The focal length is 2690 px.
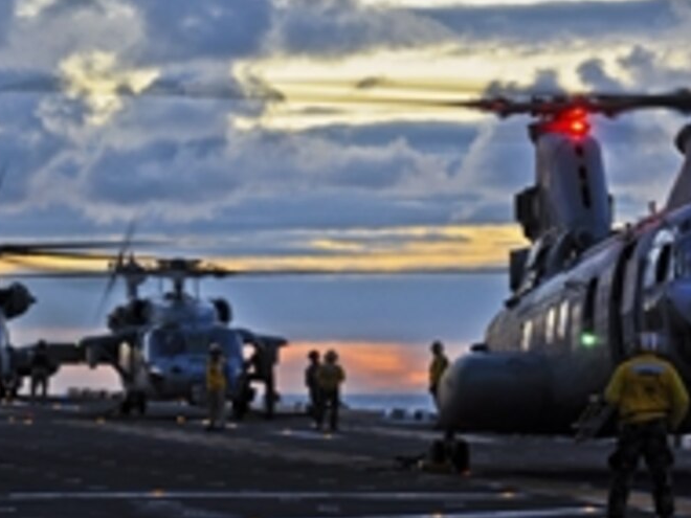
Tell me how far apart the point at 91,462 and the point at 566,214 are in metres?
7.90

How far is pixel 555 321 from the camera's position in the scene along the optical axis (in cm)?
3508

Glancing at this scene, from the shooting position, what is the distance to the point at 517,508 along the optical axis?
27.2 m

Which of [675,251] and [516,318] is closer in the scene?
[675,251]

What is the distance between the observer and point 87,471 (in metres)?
36.3

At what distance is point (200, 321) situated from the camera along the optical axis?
72398 millimetres

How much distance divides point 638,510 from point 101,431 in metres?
30.7

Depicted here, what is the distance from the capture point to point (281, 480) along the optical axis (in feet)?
110

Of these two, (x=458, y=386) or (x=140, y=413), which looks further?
(x=140, y=413)

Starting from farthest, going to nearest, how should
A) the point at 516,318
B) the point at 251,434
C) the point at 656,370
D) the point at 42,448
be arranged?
1. the point at 251,434
2. the point at 42,448
3. the point at 516,318
4. the point at 656,370

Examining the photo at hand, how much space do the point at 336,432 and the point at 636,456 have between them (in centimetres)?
3308

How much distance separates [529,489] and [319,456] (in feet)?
38.0

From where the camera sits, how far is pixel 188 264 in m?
73.9

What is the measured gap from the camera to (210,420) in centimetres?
5771

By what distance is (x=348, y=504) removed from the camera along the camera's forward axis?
27.7 metres

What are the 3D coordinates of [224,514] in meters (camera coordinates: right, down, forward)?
(-1.17, 2.46, 25.88)

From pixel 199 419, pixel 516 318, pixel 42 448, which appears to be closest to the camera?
pixel 516 318

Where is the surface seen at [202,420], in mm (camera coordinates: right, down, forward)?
(-3649, 4117, 68570)

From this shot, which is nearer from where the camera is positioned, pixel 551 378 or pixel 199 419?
pixel 551 378

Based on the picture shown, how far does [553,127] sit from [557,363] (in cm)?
607

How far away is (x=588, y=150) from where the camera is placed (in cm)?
3936

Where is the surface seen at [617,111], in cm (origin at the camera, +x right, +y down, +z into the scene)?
(341, -185, 3373)

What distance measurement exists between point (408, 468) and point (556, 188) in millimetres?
4940
